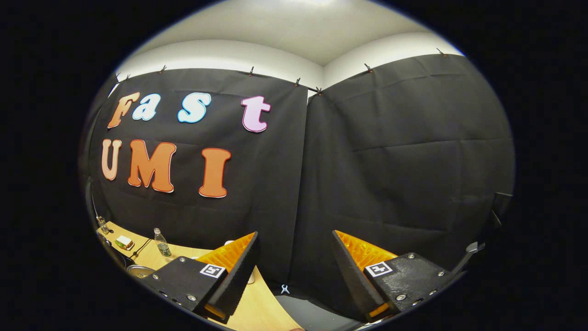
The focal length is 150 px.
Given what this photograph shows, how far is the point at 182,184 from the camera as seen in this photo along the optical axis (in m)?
0.677

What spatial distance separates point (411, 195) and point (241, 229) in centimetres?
92.1

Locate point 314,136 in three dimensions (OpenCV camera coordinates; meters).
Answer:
(0.156, -0.327, 0.965)

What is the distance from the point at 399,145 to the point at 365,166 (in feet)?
0.660

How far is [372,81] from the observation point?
57.5cm

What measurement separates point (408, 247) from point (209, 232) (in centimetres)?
102.4

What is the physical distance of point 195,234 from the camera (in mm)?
727

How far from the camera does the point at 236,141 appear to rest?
2.589 ft

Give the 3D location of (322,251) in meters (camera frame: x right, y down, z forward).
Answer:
(0.185, 0.470, 0.779)

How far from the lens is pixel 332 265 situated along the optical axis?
0.696 m

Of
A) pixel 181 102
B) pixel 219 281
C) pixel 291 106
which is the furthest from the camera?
pixel 291 106

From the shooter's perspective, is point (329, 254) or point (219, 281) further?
point (329, 254)

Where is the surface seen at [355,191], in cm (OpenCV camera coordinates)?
(30.7, 6.1, 67.5)

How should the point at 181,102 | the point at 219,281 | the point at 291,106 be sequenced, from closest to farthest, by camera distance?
the point at 219,281 → the point at 181,102 → the point at 291,106

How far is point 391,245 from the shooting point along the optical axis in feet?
1.524

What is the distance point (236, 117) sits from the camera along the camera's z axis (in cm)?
76.3

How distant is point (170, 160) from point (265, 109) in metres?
0.651

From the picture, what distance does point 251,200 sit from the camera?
2.839 ft

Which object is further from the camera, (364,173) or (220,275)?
(364,173)

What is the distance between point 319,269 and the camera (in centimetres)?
76.7

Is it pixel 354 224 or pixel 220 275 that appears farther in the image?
pixel 354 224

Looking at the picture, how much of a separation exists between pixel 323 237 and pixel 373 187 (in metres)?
0.425

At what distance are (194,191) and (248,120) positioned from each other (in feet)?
1.810
